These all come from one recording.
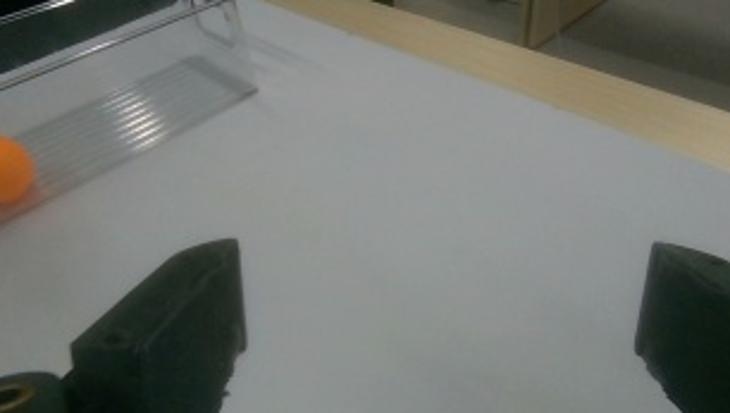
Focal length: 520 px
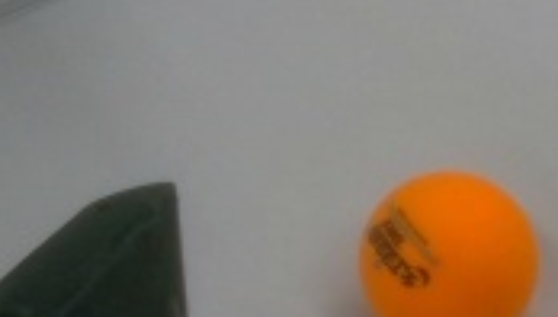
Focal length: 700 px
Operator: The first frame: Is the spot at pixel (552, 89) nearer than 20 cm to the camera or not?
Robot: Nope.
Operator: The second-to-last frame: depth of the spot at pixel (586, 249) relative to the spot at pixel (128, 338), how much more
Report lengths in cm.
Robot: 19.3
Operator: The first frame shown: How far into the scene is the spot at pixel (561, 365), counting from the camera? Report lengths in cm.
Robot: 21.3
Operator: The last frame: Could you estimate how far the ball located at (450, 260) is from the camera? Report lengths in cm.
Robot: 13.6
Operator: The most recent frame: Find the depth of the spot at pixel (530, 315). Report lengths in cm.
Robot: 16.6
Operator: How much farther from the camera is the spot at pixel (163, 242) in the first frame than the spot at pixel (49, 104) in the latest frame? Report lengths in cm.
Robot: 4.5
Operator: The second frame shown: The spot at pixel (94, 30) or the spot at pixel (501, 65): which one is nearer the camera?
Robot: spot at pixel (501, 65)
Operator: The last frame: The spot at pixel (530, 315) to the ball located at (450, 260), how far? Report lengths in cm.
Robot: 4.5
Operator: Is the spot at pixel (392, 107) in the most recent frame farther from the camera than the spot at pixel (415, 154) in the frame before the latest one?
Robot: Nope.
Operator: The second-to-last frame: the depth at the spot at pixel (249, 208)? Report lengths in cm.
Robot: 30.4
